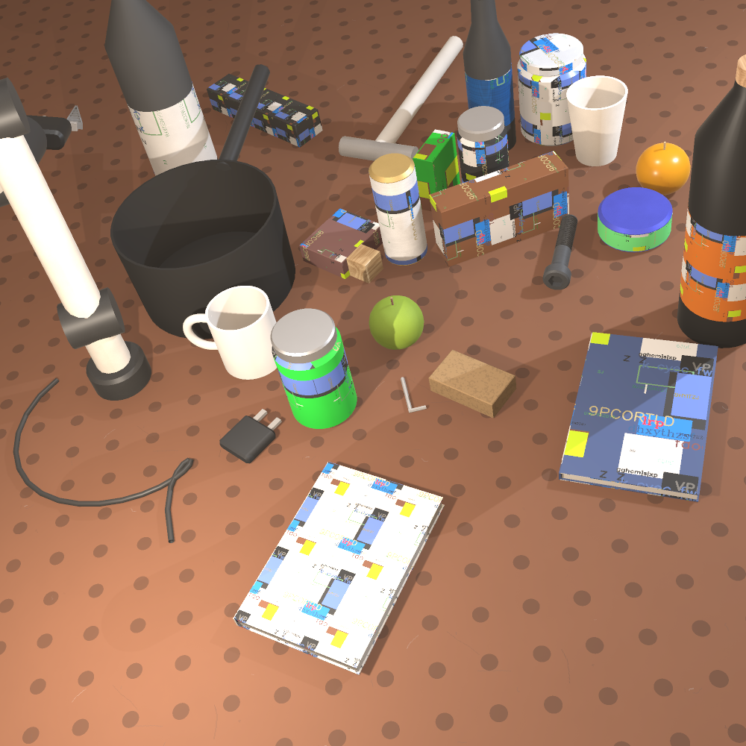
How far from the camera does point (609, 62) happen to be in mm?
1420

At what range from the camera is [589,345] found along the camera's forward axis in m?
1.053

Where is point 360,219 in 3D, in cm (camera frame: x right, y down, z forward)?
(-1.5, -19.2, 122.9)

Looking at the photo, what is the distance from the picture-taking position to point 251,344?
1.075m

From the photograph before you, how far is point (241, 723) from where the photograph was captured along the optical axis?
0.845 metres

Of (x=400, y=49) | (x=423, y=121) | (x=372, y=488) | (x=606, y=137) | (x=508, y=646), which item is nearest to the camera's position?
(x=508, y=646)

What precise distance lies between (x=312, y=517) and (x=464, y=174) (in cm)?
49.1

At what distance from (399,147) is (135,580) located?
67.6 centimetres

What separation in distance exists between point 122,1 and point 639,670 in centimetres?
92.3

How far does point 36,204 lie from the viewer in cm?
94.8

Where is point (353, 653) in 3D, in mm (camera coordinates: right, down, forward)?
(-17, 245, 855)

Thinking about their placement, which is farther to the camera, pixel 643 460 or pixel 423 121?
pixel 423 121

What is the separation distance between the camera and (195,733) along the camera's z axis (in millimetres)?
845

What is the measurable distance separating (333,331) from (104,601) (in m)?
0.344

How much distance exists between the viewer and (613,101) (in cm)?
124.8

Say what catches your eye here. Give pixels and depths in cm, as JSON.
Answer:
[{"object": "cup", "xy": [597, 123], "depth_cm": 121.0}, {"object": "hex key", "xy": [408, 400], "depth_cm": 105.1}]

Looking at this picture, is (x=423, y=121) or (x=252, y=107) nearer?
(x=252, y=107)

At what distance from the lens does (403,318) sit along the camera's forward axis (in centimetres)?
106.8
